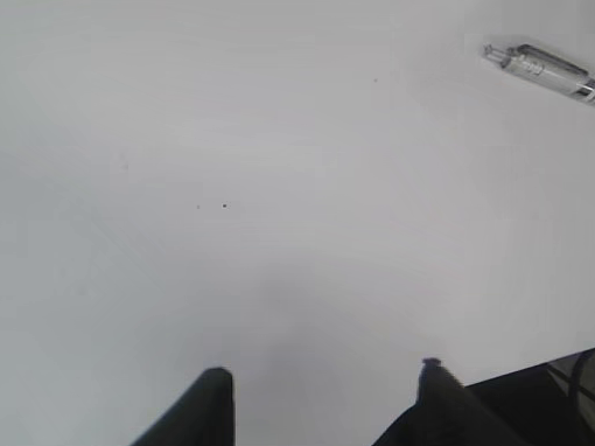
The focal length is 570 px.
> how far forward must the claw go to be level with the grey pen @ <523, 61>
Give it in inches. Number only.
8.2
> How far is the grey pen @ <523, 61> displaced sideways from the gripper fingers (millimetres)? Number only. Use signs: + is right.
102
